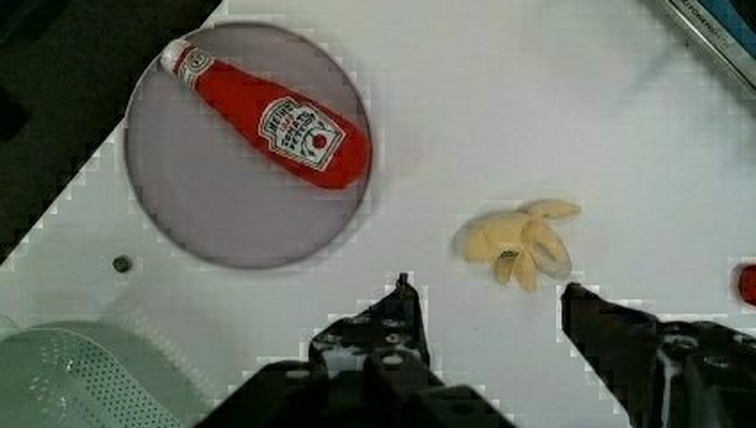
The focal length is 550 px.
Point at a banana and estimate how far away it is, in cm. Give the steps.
Position in the image: (516, 241)
Opposite edges: (471, 235), (566, 249)
Span in pixels = √((566 - 471)² + (249 - 235)²) = 96 px
True span ≈ 9.6 cm
Depth = focal length · true span / span in pixels = 550 · 9.6 / 96 = 55.0 cm
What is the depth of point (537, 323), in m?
0.568
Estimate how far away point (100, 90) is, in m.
1.437
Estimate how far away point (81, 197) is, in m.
0.568
